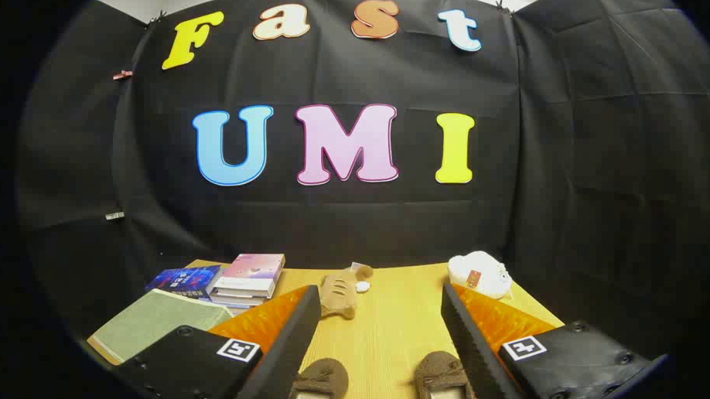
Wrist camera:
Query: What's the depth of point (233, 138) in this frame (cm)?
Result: 82.0 cm
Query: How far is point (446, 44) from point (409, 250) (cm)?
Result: 95.4 cm
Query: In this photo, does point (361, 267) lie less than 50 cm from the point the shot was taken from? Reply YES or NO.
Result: NO
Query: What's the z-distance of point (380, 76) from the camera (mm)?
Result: 797 mm
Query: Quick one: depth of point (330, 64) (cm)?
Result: 77.3 cm
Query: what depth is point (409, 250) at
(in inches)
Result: 37.0 in
